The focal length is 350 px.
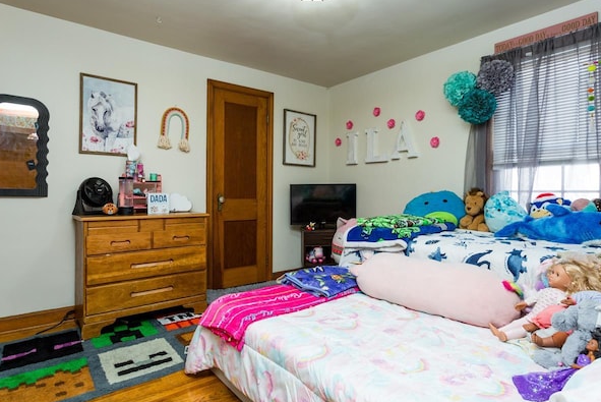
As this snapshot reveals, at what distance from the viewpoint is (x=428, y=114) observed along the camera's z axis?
3374 millimetres

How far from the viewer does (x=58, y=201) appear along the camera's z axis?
274cm

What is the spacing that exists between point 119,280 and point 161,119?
1.49m

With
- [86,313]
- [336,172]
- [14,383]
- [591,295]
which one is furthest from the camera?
[336,172]

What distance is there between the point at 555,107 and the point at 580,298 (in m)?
1.85

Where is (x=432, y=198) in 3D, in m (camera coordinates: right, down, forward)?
(1.16, -0.02, 3.14)

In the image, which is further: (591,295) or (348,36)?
(348,36)

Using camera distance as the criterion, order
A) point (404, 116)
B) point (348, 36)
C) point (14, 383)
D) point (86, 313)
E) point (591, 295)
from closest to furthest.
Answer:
point (591, 295) → point (14, 383) → point (86, 313) → point (348, 36) → point (404, 116)

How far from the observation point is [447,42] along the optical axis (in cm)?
312

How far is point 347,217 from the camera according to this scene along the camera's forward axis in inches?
159

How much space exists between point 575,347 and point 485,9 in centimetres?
237

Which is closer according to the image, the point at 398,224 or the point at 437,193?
the point at 398,224

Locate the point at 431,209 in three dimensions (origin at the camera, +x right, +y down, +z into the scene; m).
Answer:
(1.14, 0.07, 3.09)

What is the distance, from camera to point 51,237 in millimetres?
2717

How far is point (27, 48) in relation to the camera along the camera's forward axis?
8.54 feet

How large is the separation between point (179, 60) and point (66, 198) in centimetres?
160

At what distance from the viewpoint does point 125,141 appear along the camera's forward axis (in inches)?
119

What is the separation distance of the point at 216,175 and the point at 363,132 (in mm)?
1719

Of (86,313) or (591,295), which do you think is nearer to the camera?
(591,295)

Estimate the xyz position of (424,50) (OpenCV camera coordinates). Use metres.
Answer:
(1.16, -1.41, 3.30)

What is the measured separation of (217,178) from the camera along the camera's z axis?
361cm

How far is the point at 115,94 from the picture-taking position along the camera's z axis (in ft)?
9.76

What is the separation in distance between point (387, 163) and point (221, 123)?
5.91 feet
